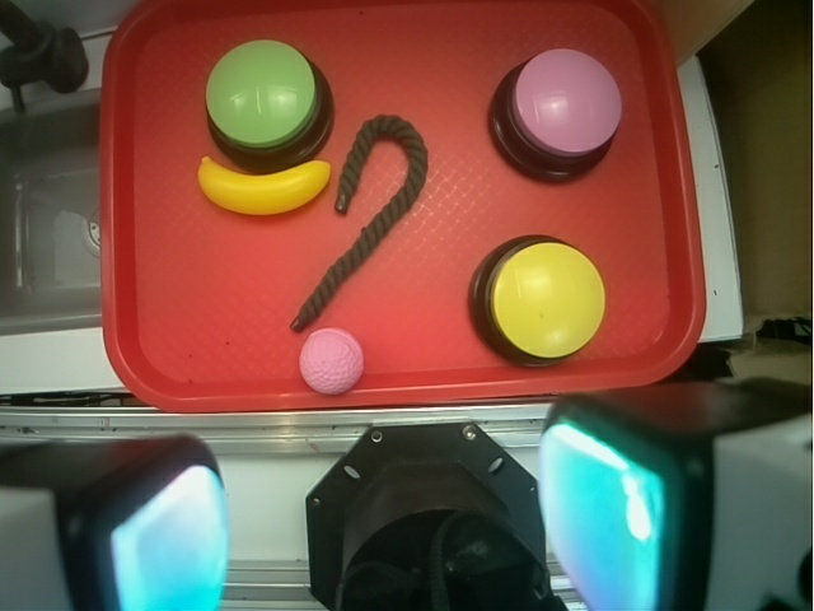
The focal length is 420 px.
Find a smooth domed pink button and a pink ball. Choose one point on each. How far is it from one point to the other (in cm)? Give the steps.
Smooth domed pink button: at (566, 102), depth ≈ 26.7 cm
Pink ball: at (332, 359), depth ≈ 25.7 cm
Difference across the image ≈ 22.5 cm
Depth difference = 26.7 - 25.7 = 1.0 cm
Total distance = sqrt(difference across the image^2 + depth difference^2) = sqrt(22.5^2 + 1.0^2) = 22.5 cm
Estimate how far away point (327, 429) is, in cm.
28.1
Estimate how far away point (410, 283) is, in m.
0.292
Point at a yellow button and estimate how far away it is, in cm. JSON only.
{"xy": [548, 299], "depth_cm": 25.9}
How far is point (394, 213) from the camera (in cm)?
28.9
